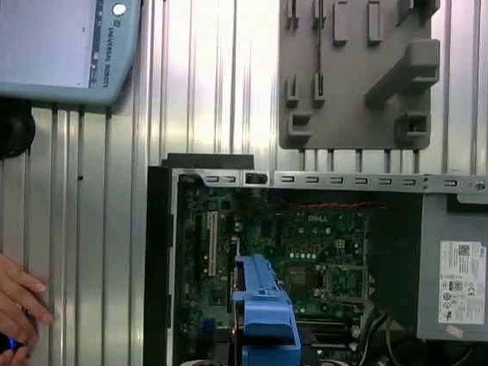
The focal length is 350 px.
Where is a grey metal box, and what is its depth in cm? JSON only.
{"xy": [463, 277], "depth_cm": 32.2}
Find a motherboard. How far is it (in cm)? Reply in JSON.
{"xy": [310, 251], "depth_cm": 46.7}
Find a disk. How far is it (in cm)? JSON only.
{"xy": [263, 321], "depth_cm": 12.8}
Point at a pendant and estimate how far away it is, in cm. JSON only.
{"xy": [50, 48], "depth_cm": 46.6}
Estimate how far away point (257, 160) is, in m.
0.486
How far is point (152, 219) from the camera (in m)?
0.316
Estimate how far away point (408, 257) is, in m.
0.349
